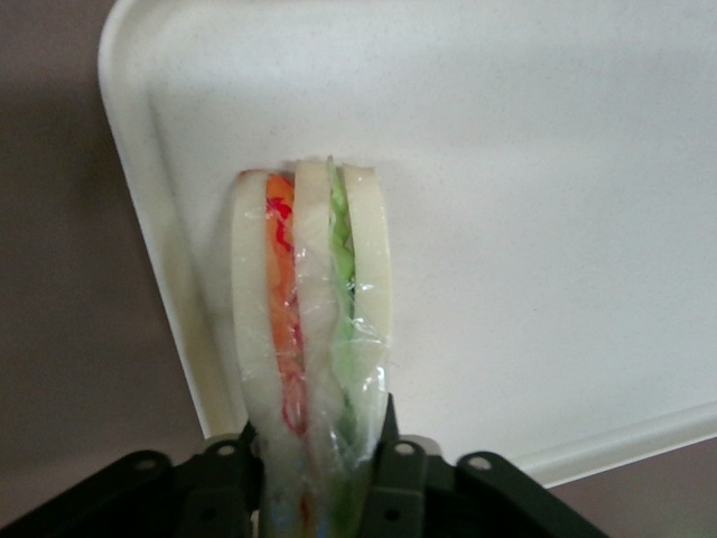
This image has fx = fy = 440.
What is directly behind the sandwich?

A cream tray

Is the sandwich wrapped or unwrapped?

The sandwich is wrapped in clear plastic.

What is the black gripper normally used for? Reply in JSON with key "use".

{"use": "grasping and holding objects"}

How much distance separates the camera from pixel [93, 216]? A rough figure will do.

That's 6 inches.

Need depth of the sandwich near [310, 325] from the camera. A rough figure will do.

5 inches, roughly.

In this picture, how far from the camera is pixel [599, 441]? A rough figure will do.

About 11 inches.

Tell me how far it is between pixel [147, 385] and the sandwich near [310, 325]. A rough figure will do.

Straight line: 4 inches.

